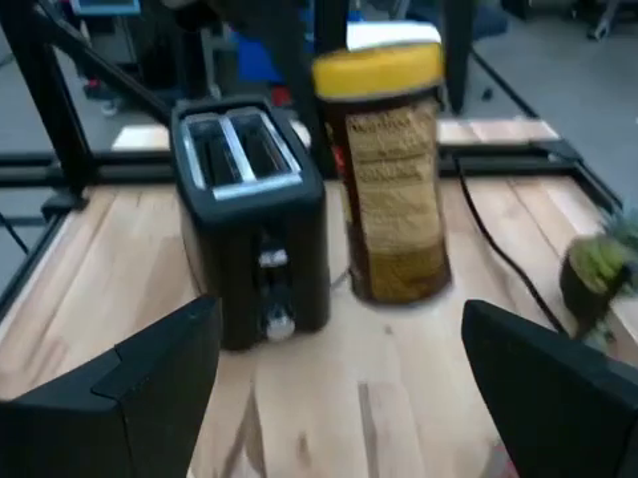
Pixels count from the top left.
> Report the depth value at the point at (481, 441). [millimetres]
About 353 millimetres from the camera.
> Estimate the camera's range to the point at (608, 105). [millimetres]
2643 millimetres from the camera.
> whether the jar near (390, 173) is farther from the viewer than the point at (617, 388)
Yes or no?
Yes.
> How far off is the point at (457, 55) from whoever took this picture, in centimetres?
16 centimetres from the camera.
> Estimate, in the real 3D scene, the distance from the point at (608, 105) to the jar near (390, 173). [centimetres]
Close to 312 centimetres.
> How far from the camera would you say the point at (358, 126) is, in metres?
It's 0.16 metres away.
